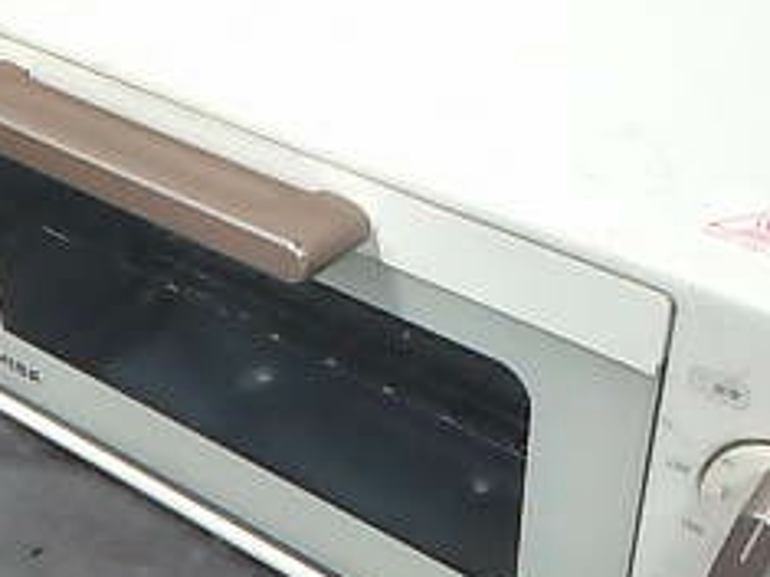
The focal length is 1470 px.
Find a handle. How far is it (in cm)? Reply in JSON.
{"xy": [240, 214], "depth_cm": 36.3}
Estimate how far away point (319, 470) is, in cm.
46.8
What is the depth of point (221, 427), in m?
0.49
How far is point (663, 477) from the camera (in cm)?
34.7
